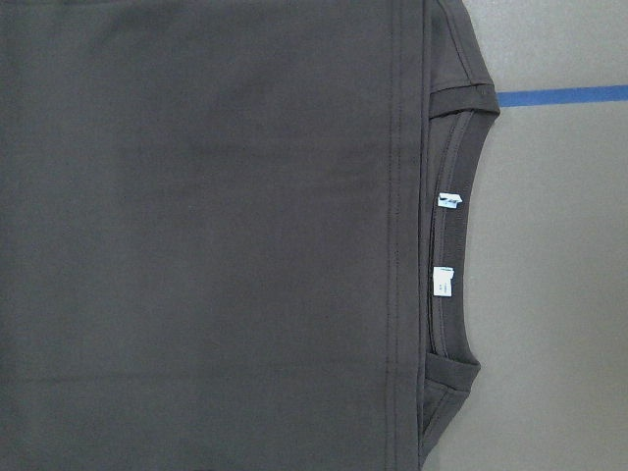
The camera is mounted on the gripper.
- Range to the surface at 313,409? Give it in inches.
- 12.1 in.
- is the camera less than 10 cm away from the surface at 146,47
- No.
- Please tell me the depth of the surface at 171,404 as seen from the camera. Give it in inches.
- 12.6 in.
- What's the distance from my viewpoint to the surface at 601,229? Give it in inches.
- 11.5 in.
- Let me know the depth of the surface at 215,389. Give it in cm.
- 31.6 cm.
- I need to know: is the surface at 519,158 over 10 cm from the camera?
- Yes.
